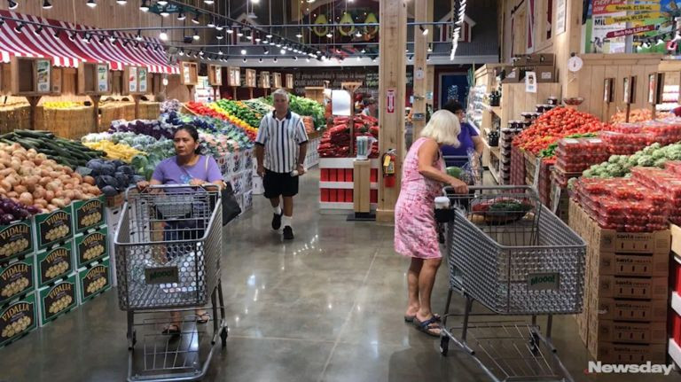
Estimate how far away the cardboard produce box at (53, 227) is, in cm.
476.2
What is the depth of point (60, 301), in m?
4.812
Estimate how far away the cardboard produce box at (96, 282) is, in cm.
528.5
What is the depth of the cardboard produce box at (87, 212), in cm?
520.7
